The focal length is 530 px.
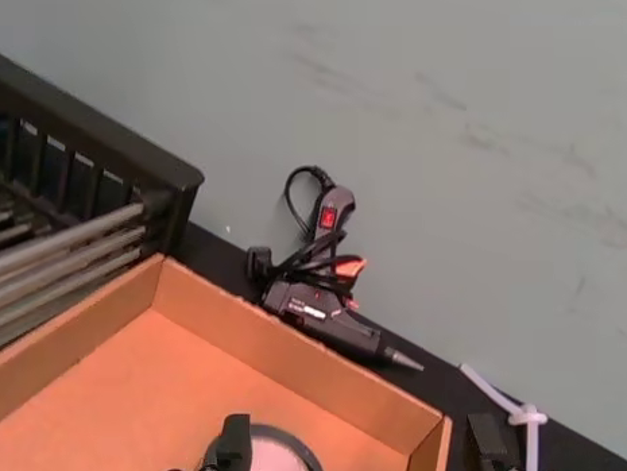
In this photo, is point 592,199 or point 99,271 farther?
point 592,199

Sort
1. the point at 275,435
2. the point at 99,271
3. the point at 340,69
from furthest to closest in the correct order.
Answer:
1. the point at 340,69
2. the point at 99,271
3. the point at 275,435

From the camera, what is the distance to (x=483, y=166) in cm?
35.4

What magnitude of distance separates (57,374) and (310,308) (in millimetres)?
159

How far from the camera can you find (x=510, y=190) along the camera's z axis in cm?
35.2

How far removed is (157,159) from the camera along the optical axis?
324 mm

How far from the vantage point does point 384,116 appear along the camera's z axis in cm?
36.7

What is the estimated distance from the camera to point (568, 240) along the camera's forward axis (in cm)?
35.0

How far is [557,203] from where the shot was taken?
344 millimetres

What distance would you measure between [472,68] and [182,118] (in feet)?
0.727

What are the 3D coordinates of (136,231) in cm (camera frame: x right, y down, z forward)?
(-9.7, -0.2, 29.9)

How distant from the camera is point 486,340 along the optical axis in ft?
1.297

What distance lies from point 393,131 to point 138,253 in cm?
18.5

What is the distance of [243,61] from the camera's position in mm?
393

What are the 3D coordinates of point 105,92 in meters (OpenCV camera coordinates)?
(-0.168, -0.115, 0.446)

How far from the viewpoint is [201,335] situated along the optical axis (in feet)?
1.101

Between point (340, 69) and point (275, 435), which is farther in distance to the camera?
point (340, 69)

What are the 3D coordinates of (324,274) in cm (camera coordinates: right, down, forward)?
(0.8, 2.7, 36.6)

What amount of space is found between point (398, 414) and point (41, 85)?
0.304 meters

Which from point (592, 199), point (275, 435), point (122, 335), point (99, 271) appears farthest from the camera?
point (592, 199)

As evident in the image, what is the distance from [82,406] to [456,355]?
27.0 centimetres

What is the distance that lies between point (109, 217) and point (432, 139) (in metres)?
0.210
